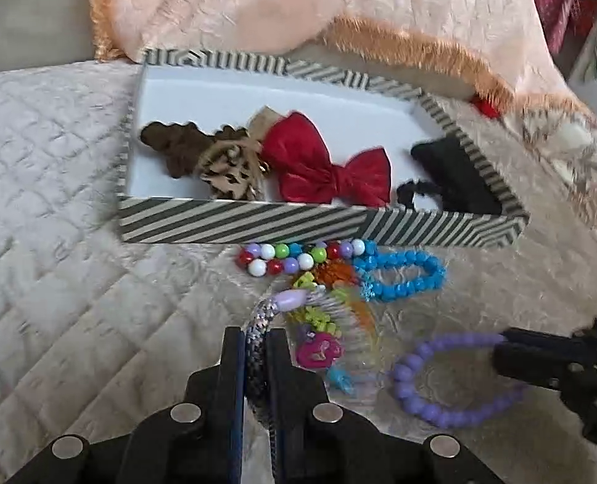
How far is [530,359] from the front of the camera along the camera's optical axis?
15.9cm

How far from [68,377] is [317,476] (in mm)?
137

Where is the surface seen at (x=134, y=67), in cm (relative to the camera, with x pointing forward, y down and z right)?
(37.2, -20.2, -18.2)

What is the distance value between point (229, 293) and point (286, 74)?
0.902ft

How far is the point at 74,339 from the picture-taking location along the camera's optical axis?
6.24 inches

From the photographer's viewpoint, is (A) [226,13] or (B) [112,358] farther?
(A) [226,13]

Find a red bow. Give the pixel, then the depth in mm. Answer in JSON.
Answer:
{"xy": [317, 167], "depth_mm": 267}

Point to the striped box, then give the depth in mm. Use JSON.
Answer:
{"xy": [258, 224], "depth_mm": 219}

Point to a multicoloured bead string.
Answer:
(300, 257)

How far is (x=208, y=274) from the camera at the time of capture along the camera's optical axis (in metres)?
0.21

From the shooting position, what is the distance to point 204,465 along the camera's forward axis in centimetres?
6.5

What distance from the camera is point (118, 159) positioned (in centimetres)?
25.6

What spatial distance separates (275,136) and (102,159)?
0.426 ft

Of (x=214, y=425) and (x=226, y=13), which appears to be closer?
(x=214, y=425)

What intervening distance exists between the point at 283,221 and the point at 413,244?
0.368 ft

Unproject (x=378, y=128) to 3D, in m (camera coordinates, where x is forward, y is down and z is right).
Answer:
(0.394, -0.122, 0.089)

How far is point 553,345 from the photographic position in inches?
6.29

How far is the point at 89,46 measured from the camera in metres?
0.38

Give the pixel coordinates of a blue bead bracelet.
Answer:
(404, 274)

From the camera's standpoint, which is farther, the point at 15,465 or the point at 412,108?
the point at 412,108

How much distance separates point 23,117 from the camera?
26.5cm

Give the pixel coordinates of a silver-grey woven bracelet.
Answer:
(258, 340)

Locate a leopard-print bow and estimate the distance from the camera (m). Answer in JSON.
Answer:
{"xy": [228, 164], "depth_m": 0.222}
